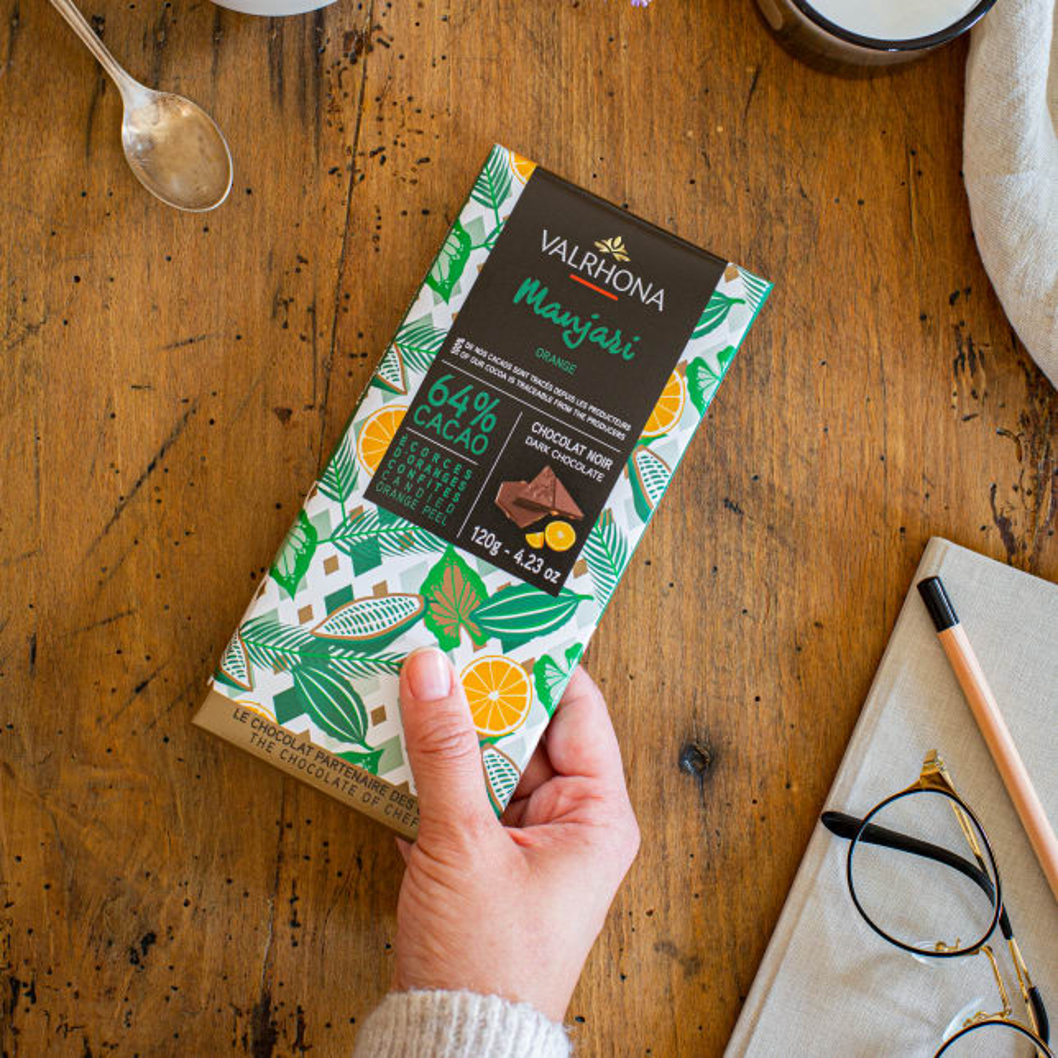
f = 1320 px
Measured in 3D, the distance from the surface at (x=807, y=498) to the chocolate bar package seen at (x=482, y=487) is 10.6 centimetres.
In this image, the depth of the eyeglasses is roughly 40.8 centimetres.
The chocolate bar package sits 39.3 centimetres from the camera.
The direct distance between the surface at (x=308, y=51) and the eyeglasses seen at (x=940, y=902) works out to 33.1 centimetres.
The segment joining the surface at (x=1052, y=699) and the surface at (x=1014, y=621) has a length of 2.6 centimetres.
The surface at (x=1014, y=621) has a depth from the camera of 41.4 centimetres.
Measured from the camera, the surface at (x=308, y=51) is 41.6 centimetres away.
